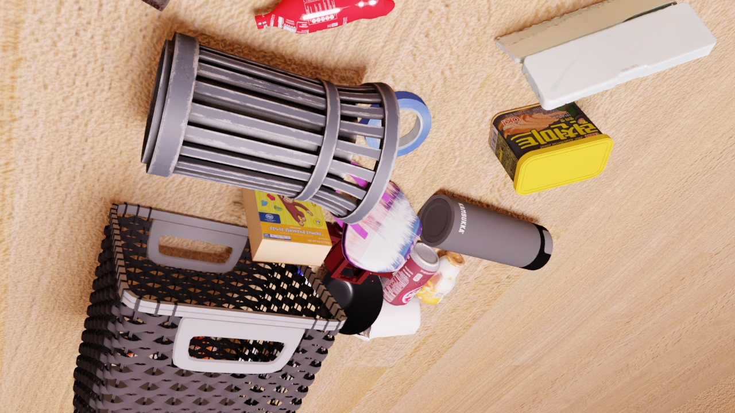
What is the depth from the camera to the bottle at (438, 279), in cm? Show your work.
Edge pixels: (454, 252), (427, 304)
True size across the view ≈ 10.3 cm
Apparent size = sqrt((454 - 427)^2 + (304 - 252)^2) = 59 px
Focal length ≈ 530 px
Distance = focal length * true size / apparent size = 530 * 10.3 / 59 = 92.5 cm
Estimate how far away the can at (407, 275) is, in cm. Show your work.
Edge pixels: (433, 249), (385, 300)
True size across the view ≈ 12.0 cm
Apparent size = sqrt((433 - 385)^2 + (300 - 249)^2) = 70 px
Distance = focal length * true size / apparent size = 530 * 12.0 / 70 = 90.9 cm
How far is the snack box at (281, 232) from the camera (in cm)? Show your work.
Edge pixels: (247, 227), (327, 227)
True size across the view ≈ 10.2 cm
Apparent size = 327 - 247 = 80 px
Distance = focal length * true size / apparent size = 530 * 10.2 / 80 = 67.6 cm
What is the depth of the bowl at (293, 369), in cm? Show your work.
Edge pixels: (264, 344), (329, 344)
True size across the view ≈ 12.4 cm
Apparent size = 329 - 264 = 65 px
Distance = focal length * true size / apparent size = 530 * 12.4 / 65 = 101.1 cm
